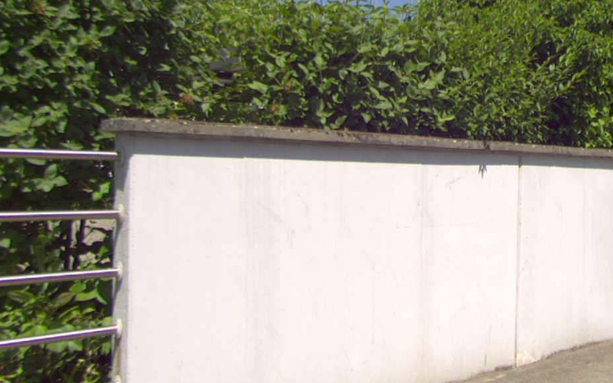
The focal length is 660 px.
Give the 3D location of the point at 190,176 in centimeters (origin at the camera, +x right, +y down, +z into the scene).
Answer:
(-55, -7, 330)

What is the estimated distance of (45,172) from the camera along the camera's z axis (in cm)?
380

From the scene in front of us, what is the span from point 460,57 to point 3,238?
3109 mm

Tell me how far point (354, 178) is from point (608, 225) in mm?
2660

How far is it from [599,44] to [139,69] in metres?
3.64

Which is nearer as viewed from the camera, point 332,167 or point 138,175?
point 138,175

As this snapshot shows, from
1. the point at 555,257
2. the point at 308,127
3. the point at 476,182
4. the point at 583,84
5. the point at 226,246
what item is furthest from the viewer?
the point at 583,84

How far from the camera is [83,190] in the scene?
3.61m

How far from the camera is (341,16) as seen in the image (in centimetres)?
396

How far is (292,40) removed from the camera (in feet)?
13.8

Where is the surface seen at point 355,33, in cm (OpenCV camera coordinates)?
(32, -98, 424)

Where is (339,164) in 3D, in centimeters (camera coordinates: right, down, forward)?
(19, -15, 378)

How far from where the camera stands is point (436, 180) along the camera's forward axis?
416cm

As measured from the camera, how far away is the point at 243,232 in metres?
3.45

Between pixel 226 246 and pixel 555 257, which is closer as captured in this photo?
pixel 226 246

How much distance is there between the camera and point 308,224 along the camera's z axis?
3.66 meters

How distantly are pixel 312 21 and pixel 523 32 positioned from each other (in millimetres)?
1989

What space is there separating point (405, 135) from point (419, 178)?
31cm

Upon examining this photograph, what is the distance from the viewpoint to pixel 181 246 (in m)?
3.28

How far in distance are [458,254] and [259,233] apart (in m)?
1.48

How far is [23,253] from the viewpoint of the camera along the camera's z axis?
424 cm

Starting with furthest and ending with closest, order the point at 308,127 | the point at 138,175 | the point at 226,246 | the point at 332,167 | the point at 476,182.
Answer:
the point at 476,182 → the point at 308,127 → the point at 332,167 → the point at 226,246 → the point at 138,175

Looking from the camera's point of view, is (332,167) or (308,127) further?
(308,127)
